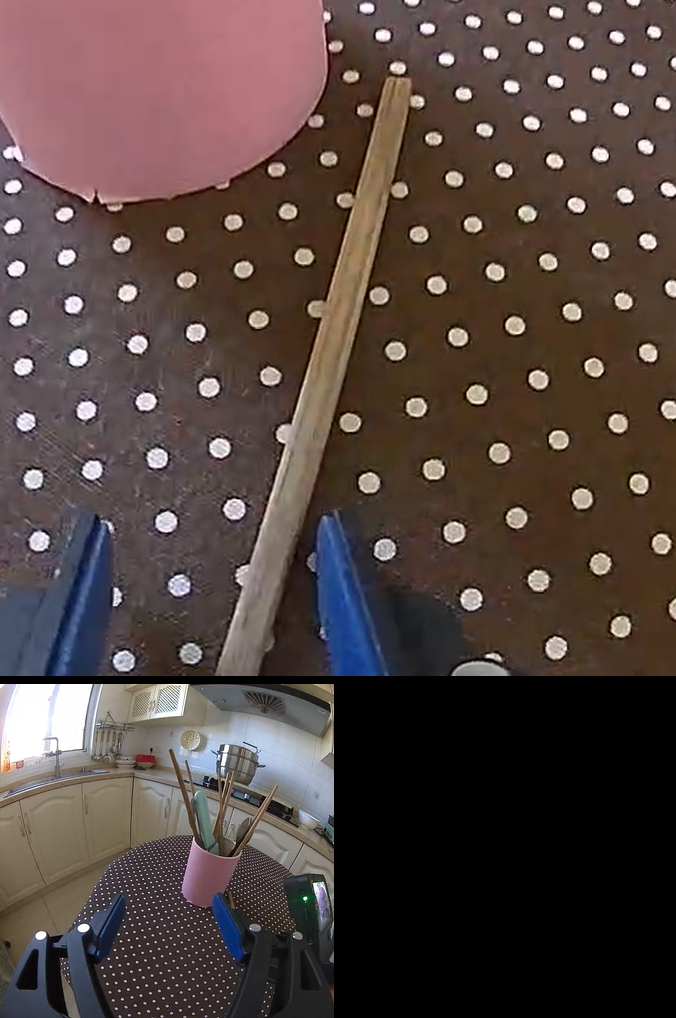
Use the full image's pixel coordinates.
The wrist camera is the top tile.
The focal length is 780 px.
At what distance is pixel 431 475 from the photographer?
135 millimetres

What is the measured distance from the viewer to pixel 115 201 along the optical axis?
0.162 meters

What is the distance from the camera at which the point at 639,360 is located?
145 millimetres

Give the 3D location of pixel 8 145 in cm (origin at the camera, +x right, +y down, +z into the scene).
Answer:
(-7.8, -4.7, 17.2)

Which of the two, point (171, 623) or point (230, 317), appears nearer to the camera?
point (171, 623)

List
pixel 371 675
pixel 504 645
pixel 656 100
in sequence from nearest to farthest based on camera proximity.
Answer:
pixel 371 675, pixel 504 645, pixel 656 100

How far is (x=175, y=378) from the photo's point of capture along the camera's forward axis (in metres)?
0.143

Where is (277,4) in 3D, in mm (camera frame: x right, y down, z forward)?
(-9, -60, 133)

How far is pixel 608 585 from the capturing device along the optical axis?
0.126 meters

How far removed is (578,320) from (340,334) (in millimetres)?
47

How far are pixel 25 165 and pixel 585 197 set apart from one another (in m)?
0.126

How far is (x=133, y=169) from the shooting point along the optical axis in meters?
0.152

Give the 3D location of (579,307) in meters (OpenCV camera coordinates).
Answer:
(0.048, -0.006, 0.150)

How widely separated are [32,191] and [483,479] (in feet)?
0.377

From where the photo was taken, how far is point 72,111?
0.460 ft

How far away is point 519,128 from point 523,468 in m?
0.078

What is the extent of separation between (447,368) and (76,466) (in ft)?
0.230

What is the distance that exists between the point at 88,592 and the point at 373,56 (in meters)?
0.140

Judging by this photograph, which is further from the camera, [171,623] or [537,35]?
[537,35]

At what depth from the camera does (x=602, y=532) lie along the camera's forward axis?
5.13 inches

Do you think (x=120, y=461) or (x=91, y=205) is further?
(x=91, y=205)

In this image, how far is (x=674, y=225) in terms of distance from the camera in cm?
15.8

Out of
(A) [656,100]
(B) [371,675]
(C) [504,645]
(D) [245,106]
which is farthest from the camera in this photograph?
(A) [656,100]
